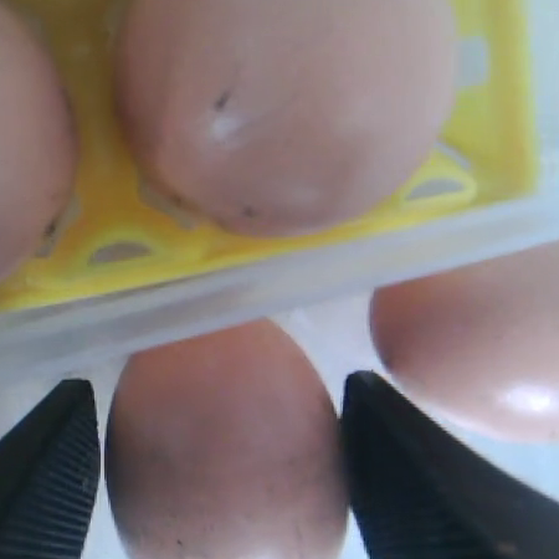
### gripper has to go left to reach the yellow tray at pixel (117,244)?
yes

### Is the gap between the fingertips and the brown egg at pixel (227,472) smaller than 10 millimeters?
no

